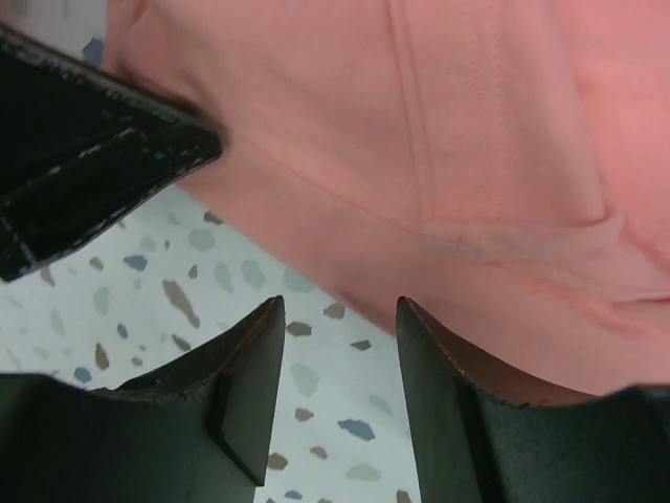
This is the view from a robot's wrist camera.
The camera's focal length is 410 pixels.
[request] I need to know if the pink hem @ (471, 126) is closer than 10 centimetres to the camera.
[reply] nope
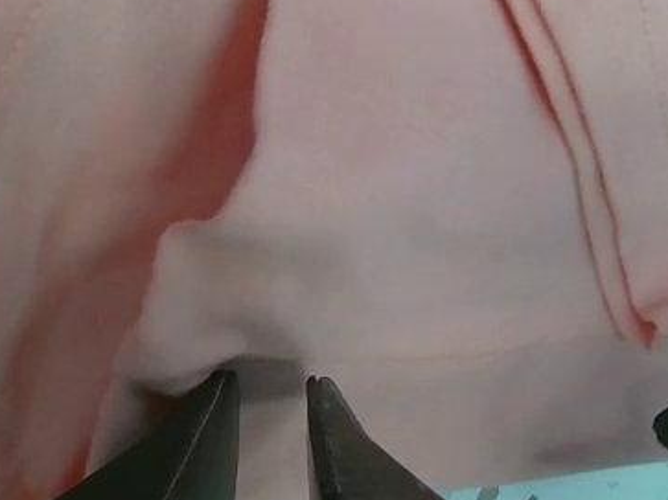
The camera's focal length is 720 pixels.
[request] I need to know if the point at (207, 420) is closer than 28 centimetres to the camera.
[reply] yep
